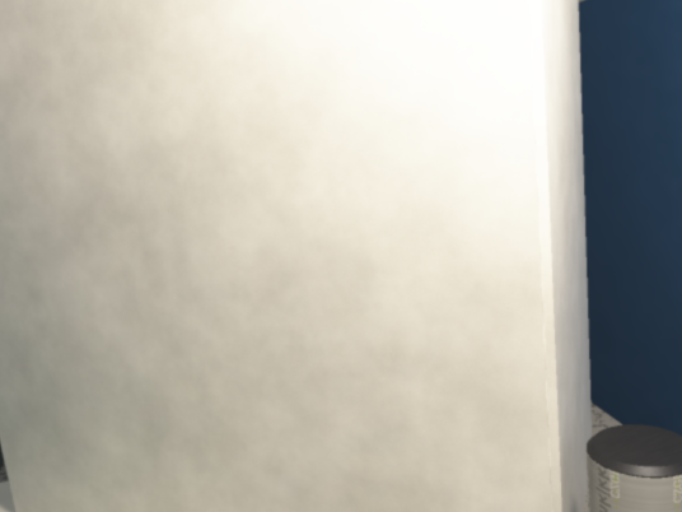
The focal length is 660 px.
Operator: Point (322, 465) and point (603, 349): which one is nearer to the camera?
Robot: Point (322, 465).
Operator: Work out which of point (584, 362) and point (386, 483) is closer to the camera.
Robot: Point (386, 483).
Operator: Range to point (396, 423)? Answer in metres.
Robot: 0.452 meters.
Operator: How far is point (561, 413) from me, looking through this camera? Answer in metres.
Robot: 0.427 meters.
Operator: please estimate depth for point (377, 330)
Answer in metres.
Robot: 0.444 meters.
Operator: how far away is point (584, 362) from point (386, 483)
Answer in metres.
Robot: 0.231 meters.
